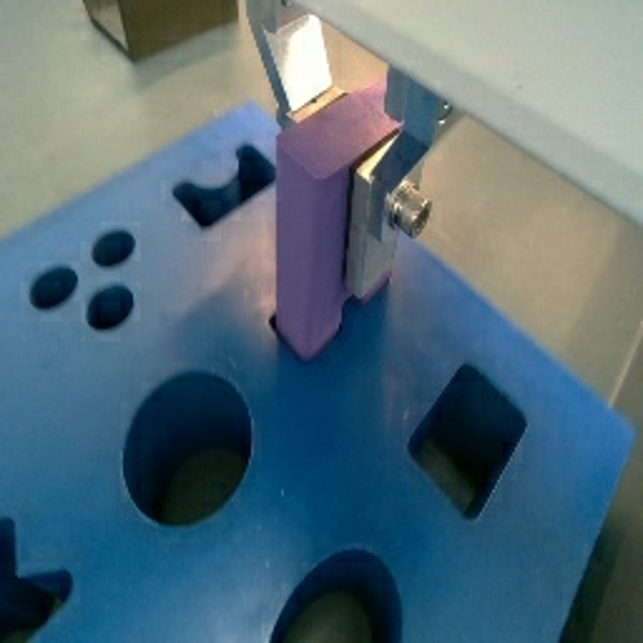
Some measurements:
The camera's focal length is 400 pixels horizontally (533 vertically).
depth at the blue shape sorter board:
18.5 centimeters
